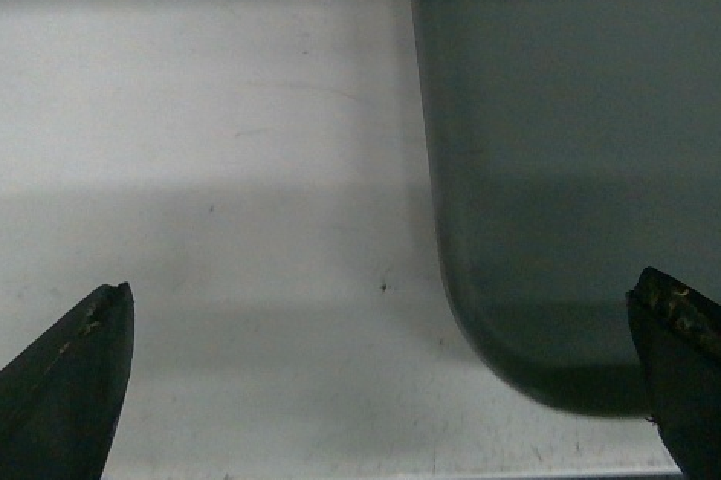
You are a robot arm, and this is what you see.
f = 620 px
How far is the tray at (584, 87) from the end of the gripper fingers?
78 millimetres

